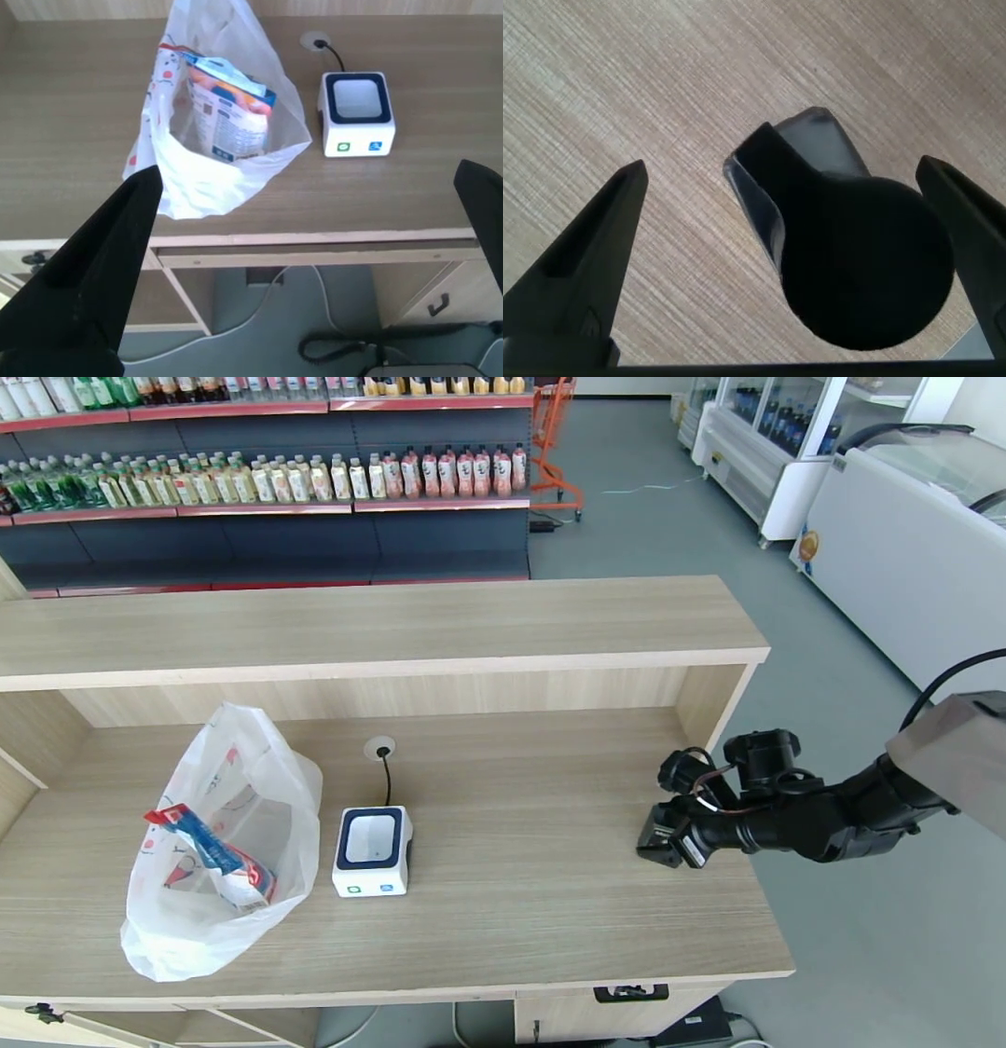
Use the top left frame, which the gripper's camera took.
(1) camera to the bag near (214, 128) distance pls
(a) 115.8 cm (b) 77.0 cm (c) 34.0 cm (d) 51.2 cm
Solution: (d)
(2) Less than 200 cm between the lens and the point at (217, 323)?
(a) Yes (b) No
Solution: (a)
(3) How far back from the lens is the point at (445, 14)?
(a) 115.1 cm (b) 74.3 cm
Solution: (b)
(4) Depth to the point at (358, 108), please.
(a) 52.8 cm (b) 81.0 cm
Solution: (a)
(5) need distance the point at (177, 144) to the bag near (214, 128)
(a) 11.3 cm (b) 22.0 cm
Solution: (a)
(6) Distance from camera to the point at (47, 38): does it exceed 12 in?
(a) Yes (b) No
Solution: (a)
